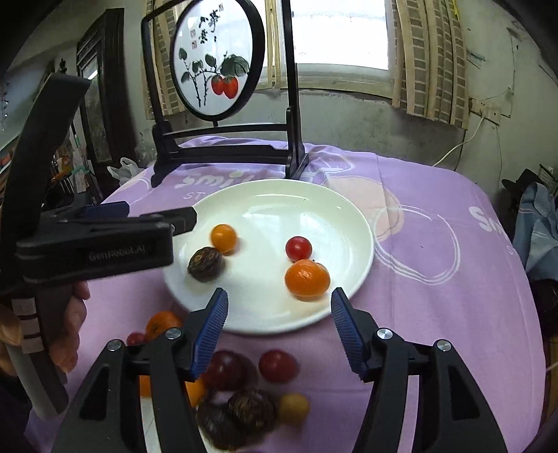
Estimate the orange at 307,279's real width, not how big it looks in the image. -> Close to 4.3 centimetres.
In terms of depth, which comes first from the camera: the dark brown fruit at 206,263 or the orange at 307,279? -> The orange is nearer.
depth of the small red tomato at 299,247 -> The camera is 23.5 centimetres from the small red tomato at 299,247.
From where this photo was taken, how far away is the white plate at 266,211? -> Its depth is about 32.4 centimetres.
